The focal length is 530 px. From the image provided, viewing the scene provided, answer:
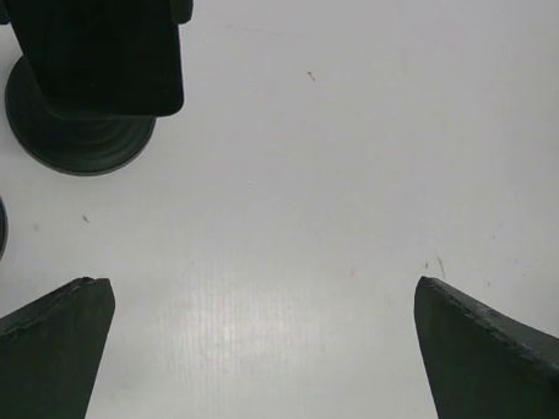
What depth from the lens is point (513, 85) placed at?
0.58 m

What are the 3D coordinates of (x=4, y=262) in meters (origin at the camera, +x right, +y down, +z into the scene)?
(-0.203, 0.039, 0.384)

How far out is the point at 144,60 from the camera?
0.25 metres

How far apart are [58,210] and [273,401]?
0.23 m

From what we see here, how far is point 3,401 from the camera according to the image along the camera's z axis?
0.291 feet

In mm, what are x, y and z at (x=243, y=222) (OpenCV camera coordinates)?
(-31, 11, 451)

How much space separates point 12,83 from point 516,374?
1.359 ft

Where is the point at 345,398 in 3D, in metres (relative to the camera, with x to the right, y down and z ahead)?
(0.055, 0.161, 0.449)

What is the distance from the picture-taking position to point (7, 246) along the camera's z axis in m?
0.39

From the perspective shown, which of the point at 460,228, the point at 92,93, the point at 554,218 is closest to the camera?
the point at 92,93

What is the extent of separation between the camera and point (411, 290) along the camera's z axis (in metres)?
0.49

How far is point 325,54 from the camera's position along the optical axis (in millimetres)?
510

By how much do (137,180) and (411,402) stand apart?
0.30 metres

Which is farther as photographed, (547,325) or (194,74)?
(547,325)

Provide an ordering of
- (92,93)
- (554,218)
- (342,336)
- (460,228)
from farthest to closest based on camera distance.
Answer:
(554,218) > (460,228) > (342,336) > (92,93)

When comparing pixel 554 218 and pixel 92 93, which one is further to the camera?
pixel 554 218

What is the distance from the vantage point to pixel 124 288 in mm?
408

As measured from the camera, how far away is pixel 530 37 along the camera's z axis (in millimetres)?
599

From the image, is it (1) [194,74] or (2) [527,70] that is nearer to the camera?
(1) [194,74]

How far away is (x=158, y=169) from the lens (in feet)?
1.43

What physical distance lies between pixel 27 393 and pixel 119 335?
31.7 cm

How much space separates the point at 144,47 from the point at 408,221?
33.0 centimetres

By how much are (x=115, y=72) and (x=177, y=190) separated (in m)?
0.19
